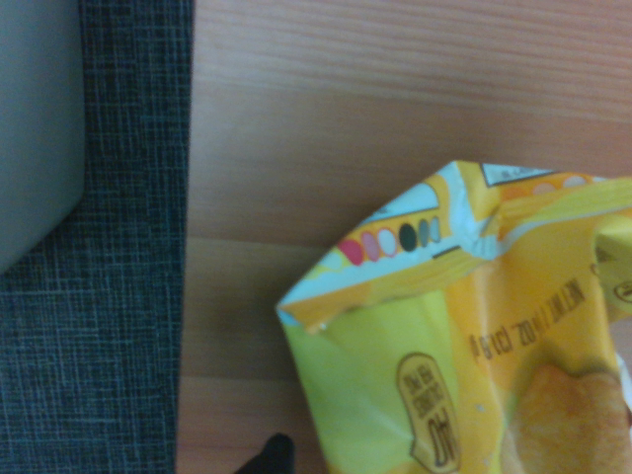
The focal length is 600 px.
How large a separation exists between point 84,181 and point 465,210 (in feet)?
1.75

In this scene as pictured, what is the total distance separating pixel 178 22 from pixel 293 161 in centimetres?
47.2

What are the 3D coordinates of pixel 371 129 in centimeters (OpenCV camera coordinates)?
(1.6, -2.9, 17.2)

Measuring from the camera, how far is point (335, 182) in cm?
17.3

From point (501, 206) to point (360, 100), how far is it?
49 millimetres

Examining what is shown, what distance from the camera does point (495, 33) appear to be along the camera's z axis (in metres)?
0.17

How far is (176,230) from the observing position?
2.070 feet

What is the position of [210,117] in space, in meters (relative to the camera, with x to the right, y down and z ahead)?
(-0.030, -0.032, 0.166)

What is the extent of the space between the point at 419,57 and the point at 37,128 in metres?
0.35

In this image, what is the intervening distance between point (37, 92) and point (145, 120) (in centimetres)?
17.5

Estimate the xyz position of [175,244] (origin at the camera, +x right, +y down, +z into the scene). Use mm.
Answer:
(-151, 14, 634)

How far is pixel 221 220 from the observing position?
0.17 metres

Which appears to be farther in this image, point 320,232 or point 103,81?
point 103,81

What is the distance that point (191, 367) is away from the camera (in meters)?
0.18

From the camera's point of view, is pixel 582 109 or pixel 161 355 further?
pixel 161 355

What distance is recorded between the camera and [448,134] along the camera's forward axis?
174mm

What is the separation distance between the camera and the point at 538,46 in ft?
0.57

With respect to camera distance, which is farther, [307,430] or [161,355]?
[161,355]

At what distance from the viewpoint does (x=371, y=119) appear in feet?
0.56

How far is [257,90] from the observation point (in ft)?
0.55
